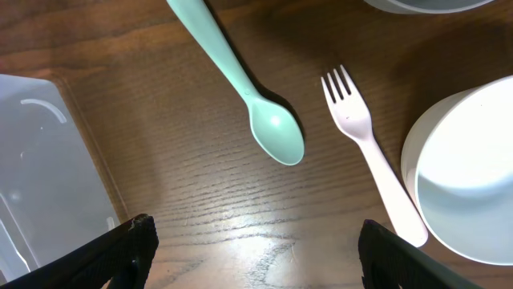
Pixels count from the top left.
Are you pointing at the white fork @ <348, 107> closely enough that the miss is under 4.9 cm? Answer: No
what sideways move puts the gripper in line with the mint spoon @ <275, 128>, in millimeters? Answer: Right by 15 mm
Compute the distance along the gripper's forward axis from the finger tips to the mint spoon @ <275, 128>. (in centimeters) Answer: 11 cm
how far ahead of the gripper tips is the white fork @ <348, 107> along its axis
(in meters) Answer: 0.12 m
